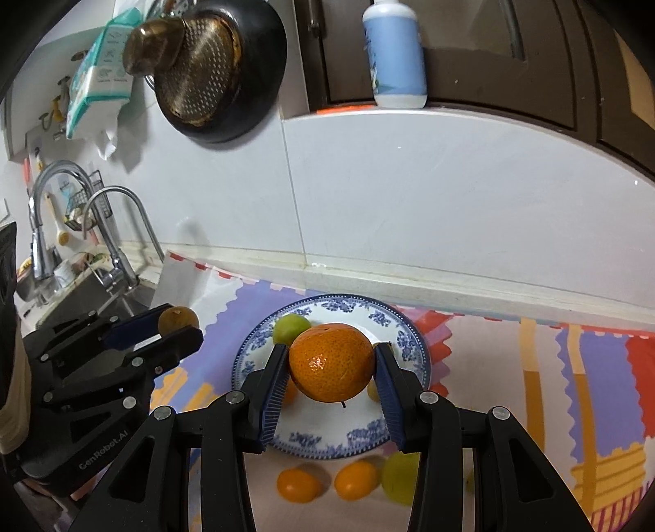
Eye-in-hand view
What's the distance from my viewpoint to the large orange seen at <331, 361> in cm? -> 10 centimeters from the camera.
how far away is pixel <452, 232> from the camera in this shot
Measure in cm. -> Estimated at 26 centimeters.
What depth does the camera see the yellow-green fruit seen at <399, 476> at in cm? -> Its depth is about 14 centimeters.
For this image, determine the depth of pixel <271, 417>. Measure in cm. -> Looks like 8 centimeters.
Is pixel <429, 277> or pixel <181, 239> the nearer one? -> Pixel <429, 277> is closer.
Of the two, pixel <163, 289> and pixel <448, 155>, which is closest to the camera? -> Closer: pixel <448, 155>
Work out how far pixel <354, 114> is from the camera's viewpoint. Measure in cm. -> I'd estimate 22 centimeters.
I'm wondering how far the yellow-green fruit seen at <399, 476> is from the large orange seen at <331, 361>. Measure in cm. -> ~13 centimeters
